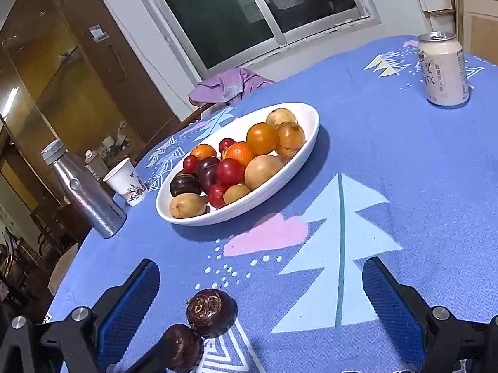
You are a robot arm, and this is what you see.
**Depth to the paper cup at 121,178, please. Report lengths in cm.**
roughly 44.7 cm

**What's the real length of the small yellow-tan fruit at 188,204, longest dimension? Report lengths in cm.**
roughly 4.4 cm

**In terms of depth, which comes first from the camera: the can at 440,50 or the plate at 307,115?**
the can

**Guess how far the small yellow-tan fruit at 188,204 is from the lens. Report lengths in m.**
roughly 0.282 m

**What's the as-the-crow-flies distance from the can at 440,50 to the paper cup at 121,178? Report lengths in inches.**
roughly 22.0 in

